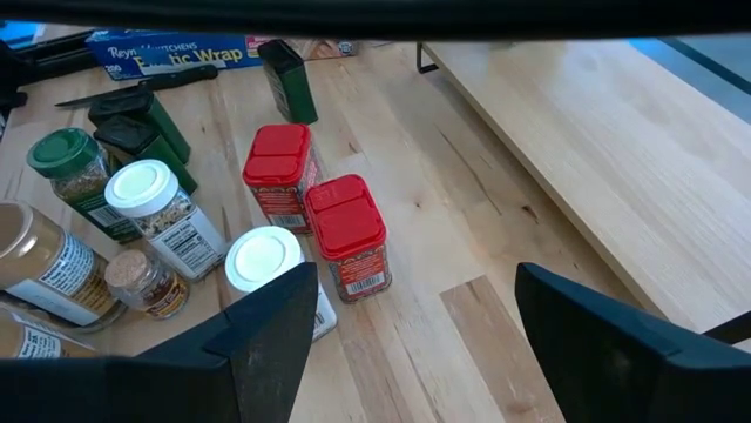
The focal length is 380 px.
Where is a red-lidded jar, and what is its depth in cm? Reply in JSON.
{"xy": [347, 223], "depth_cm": 26.1}
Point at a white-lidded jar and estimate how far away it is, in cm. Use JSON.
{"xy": [264, 253], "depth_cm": 22.2}
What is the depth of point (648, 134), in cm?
34.1
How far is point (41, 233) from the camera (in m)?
0.250
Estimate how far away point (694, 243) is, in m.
0.275
